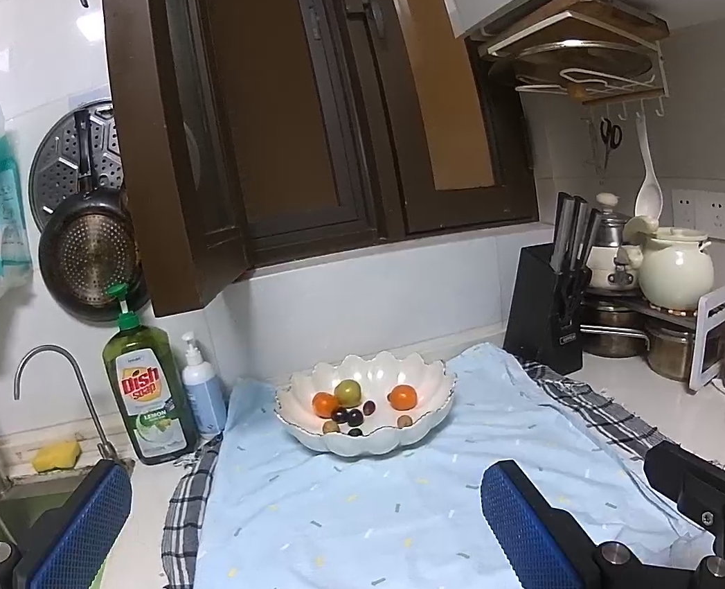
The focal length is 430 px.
From the camera's viewpoint, the farther of point (579,572) and point (352,77) is point (352,77).
The distance from the camera to point (413,391) comes out to 26.8 inches.
The camera is separated from point (392,7) by 30.3 inches.
Point (235,3) is at a depth of 29.4 inches.
